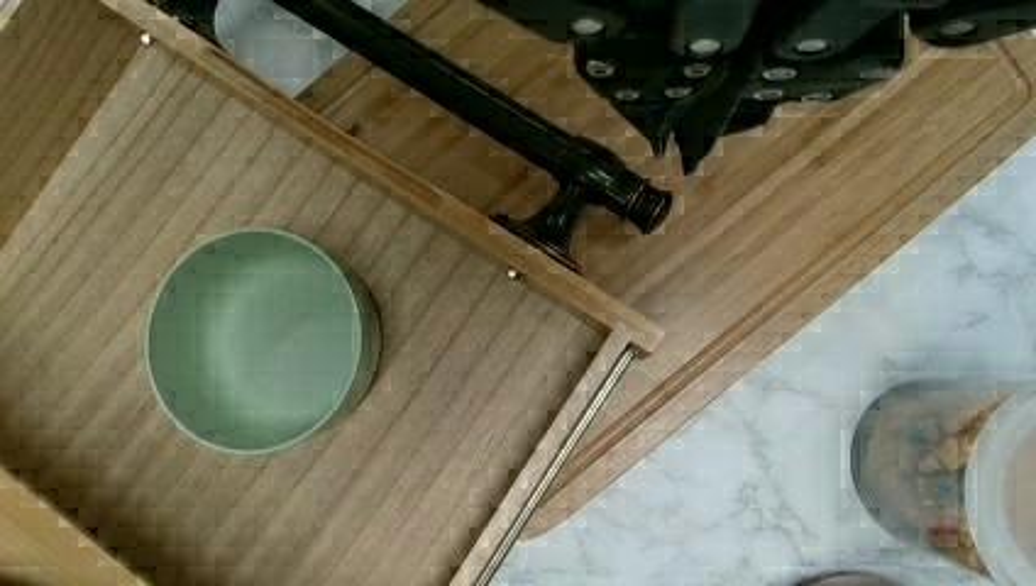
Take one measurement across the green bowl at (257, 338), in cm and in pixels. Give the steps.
Actual size ≈ 11.6 cm
Opposite edges: (210, 242), (307, 436)
Size in the image = √((307 - 210)² + (436 - 242)²) = 217 px
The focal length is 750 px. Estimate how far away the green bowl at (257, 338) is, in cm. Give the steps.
Distance = focal length · actual size / size in the image = 750 · 11.6 / 217 = 40.1 cm
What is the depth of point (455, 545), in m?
0.410
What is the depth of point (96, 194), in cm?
44.4
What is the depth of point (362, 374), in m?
0.383
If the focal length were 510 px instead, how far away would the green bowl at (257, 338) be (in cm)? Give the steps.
Distance = focal length · actual size / size in the image = 510 · 11.6 / 217 = 27.3 cm
